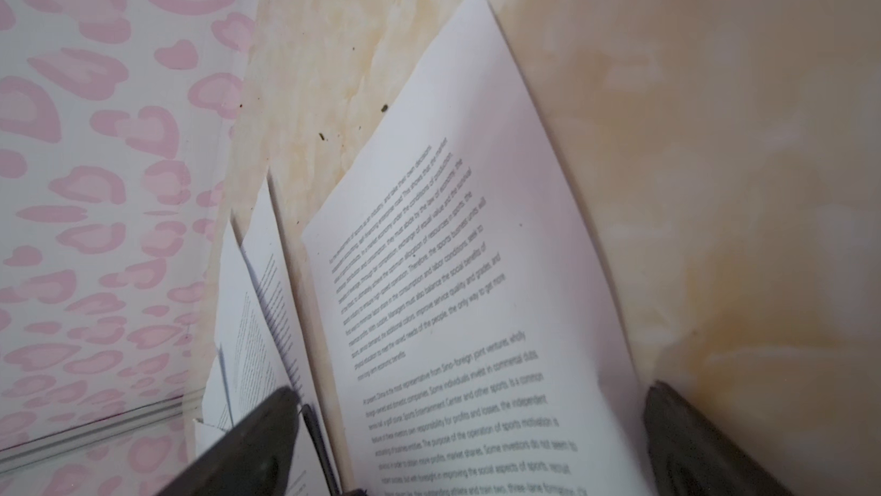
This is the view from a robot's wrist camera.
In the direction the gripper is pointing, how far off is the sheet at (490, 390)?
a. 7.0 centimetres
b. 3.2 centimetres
b.
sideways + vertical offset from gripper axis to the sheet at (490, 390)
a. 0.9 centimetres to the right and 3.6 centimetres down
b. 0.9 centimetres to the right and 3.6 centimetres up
a.
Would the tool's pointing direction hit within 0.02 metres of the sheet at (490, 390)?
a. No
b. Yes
a.
